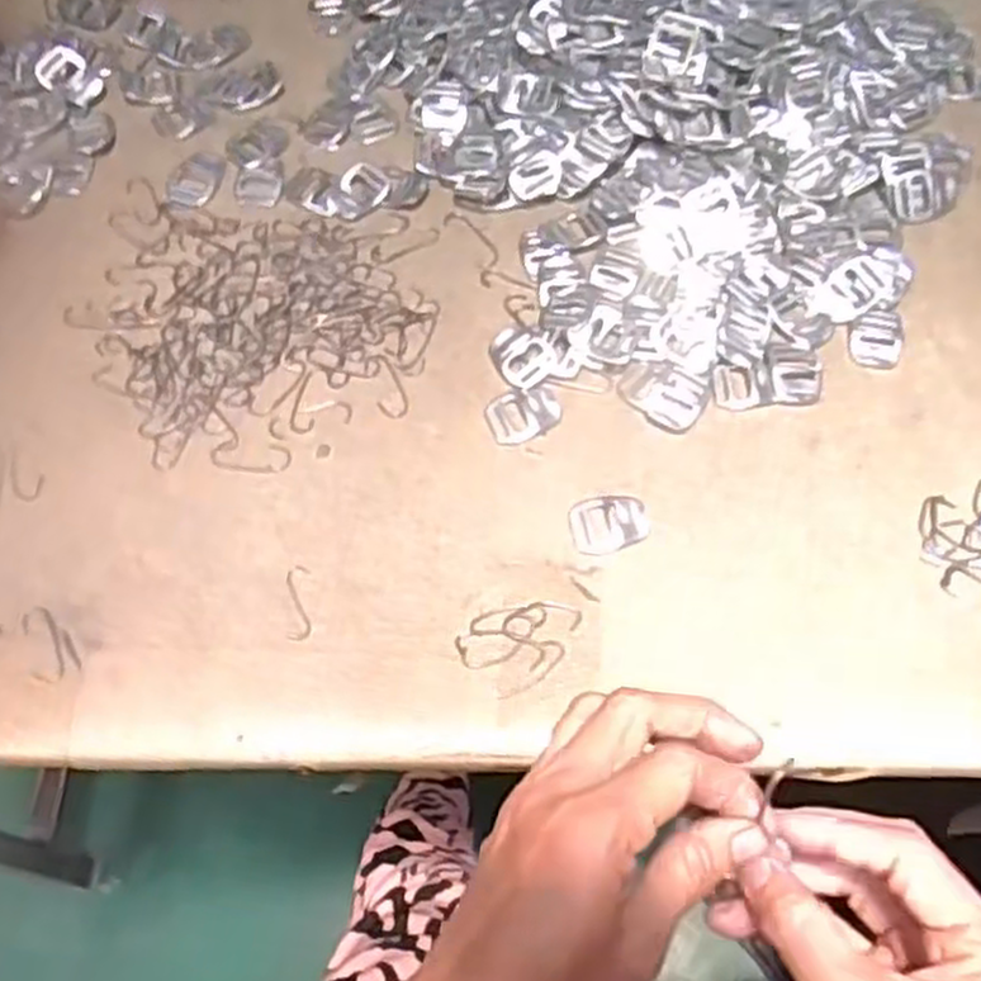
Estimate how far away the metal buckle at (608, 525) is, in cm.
50.2
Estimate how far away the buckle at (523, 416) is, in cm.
52.7
